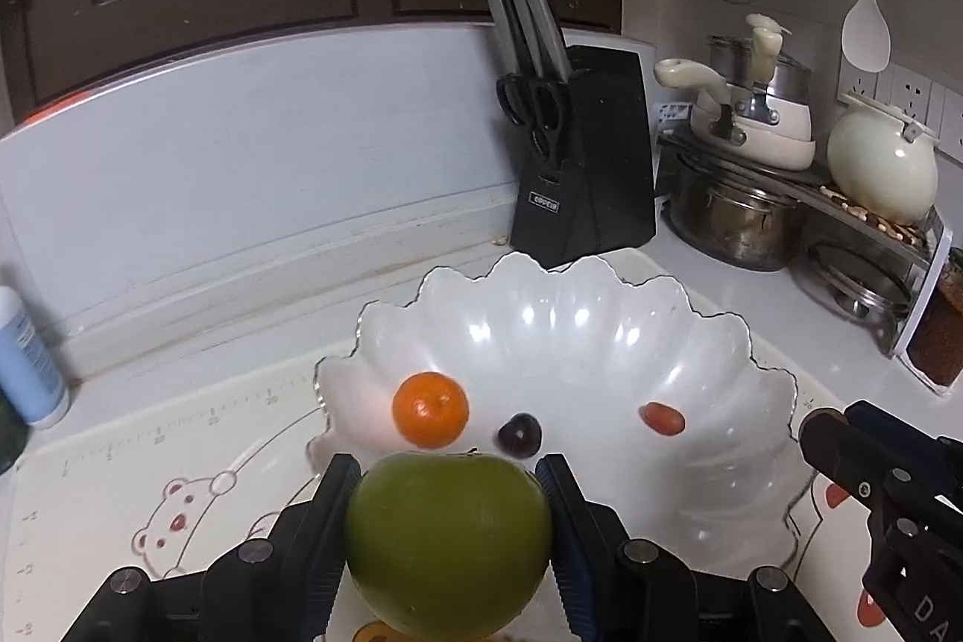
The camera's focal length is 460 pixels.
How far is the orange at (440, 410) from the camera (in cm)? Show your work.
True size ≈ 4.5 cm
Edges: (392, 410), (468, 410)
Size in the image = 468 − 392 = 76 px
Depth = focal length × true size ÷ size in the image = 460 × 4.5 ÷ 76 = 27.2 cm
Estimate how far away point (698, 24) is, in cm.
48.3
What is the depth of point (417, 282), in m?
0.465
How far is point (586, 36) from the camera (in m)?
0.460
